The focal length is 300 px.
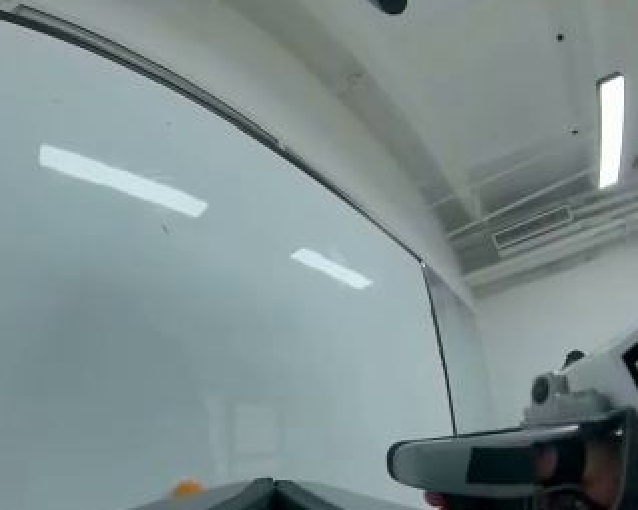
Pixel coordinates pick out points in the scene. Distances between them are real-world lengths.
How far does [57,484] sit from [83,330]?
0.403 ft

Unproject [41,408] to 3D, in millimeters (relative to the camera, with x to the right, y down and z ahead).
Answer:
(-198, 99, 142)

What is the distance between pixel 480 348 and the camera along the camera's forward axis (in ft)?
11.201

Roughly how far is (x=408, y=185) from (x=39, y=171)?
3076 mm

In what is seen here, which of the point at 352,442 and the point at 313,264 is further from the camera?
the point at 313,264

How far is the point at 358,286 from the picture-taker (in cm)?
57.4

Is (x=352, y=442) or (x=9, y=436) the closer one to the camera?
(x=9, y=436)

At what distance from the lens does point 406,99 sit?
7.781ft

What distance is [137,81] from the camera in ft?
1.196

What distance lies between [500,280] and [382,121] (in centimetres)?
266.1

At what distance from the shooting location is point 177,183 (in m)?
0.341

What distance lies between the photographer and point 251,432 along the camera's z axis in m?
0.268

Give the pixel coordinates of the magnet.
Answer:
(189, 486)

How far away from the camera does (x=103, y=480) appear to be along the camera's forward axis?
148 mm

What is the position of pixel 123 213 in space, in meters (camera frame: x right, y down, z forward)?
(-0.191, -0.049, 0.269)

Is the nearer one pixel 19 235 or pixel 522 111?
pixel 19 235

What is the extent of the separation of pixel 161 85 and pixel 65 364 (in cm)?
40.3

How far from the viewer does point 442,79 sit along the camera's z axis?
2.297m
